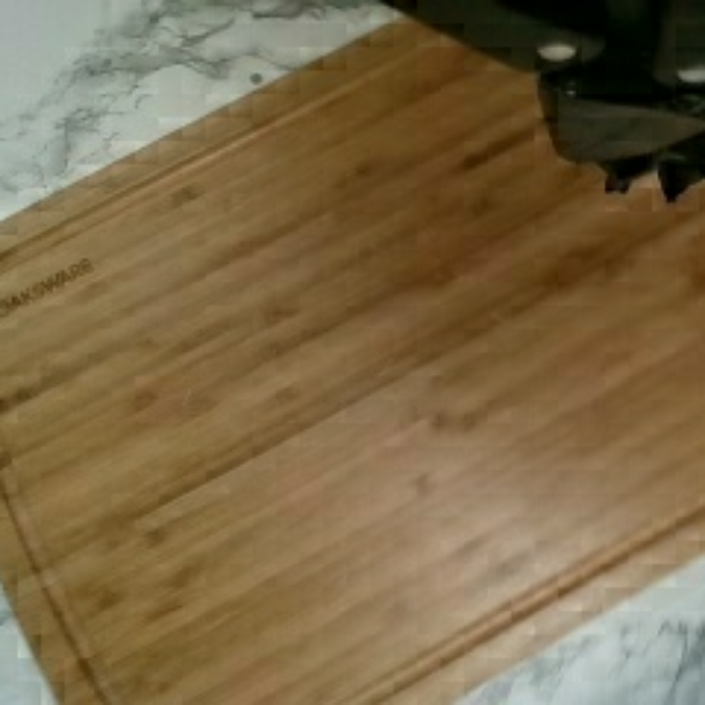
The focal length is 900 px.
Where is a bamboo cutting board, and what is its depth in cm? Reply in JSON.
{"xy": [374, 389], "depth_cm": 42.2}
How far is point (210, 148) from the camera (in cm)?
44.6
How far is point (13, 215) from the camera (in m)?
0.45
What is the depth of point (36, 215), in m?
0.45
